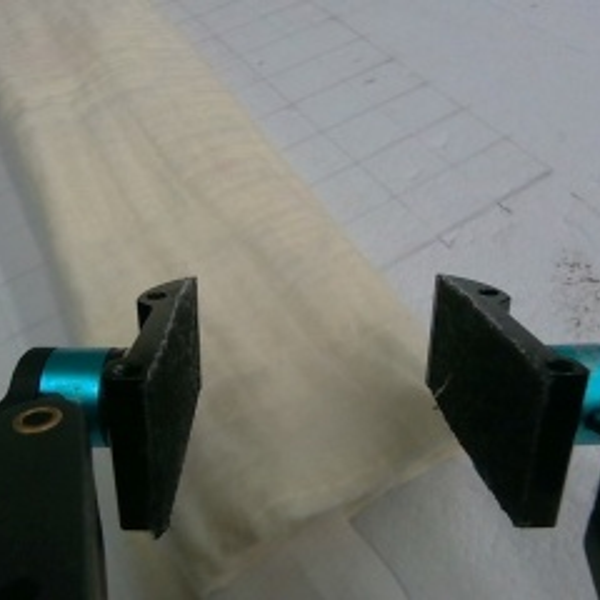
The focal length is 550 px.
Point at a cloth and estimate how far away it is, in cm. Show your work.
Position in the image: (168, 196)
Endpoints: (66, 304), (309, 191)
Size in the image = √((309 - 66)² + (304 - 191)²) = 268 px
Physical size ≈ 8.0 cm
Distance from the camera = focal length × physical size / size in the image = 550 × 8.0 / 268 = 16.4 cm
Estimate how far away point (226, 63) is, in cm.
21.9
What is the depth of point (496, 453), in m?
0.076
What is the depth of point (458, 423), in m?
0.087
